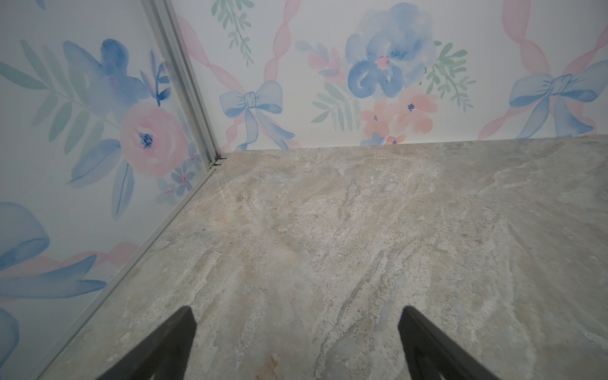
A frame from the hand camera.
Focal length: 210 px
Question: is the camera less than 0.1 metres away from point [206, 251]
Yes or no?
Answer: no

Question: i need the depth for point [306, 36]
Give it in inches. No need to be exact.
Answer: 15

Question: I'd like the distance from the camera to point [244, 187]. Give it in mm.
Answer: 376

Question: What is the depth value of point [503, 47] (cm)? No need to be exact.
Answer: 36

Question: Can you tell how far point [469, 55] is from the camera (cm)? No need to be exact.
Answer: 38

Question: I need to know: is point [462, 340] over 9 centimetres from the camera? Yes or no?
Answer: yes

